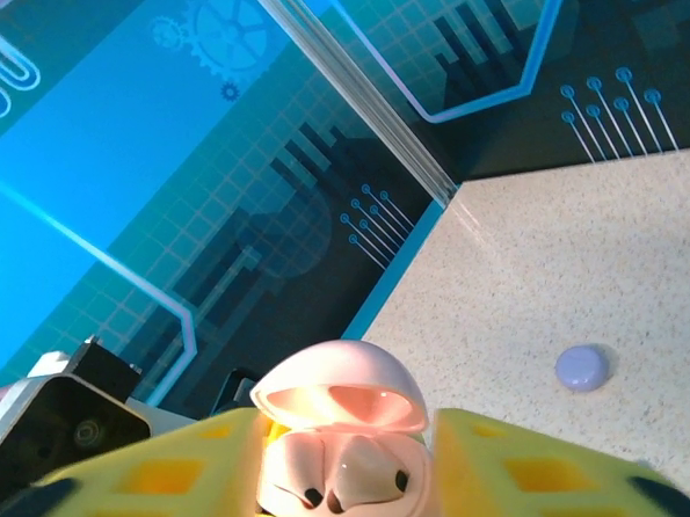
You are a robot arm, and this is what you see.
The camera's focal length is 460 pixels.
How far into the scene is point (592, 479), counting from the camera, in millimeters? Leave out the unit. 63
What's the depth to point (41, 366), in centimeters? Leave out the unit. 14.9
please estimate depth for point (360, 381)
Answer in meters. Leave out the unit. 0.108
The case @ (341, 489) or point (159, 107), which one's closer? case @ (341, 489)
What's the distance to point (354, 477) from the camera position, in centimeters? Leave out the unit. 10.9
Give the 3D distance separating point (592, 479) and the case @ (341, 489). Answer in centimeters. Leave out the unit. 6.3
